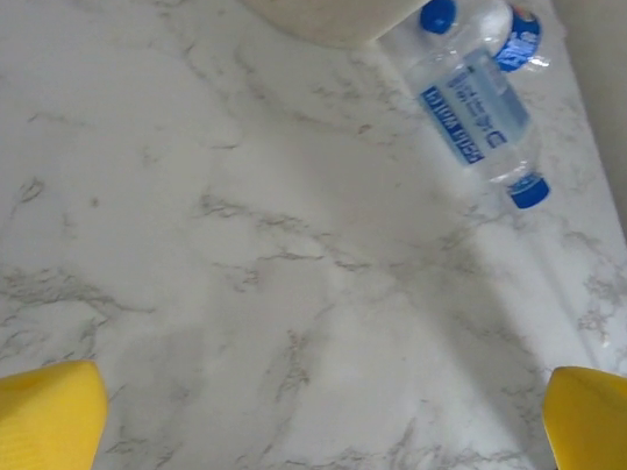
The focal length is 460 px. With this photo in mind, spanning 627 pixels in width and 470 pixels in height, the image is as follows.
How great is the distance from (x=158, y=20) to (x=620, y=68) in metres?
0.622

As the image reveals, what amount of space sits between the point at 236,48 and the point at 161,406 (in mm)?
220

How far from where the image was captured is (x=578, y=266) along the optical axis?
489 mm

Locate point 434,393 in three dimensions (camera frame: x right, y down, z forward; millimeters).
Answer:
(87, 114, 323)

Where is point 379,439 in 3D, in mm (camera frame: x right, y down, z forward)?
(42, 130, 286)

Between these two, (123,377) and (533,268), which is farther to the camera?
(533,268)

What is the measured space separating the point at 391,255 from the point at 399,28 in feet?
0.689

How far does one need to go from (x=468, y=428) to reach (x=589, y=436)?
11.23 inches

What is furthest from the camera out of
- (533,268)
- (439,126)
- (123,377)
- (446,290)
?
(533,268)

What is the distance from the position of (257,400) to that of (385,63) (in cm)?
28.4

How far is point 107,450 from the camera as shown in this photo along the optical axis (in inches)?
7.95

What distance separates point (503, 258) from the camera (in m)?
0.411

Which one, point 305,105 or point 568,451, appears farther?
point 305,105

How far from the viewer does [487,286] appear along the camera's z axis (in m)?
0.388

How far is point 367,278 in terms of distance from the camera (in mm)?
313

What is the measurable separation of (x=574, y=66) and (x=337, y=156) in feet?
1.728

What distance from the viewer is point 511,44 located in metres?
0.416

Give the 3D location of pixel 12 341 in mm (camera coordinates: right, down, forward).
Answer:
(-128, 45, 192)

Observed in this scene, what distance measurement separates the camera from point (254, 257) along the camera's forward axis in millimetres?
267

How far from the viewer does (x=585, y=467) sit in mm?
79

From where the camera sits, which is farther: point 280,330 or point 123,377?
point 280,330

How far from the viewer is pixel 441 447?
1.030ft

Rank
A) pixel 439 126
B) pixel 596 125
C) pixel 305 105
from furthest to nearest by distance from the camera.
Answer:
pixel 596 125, pixel 439 126, pixel 305 105
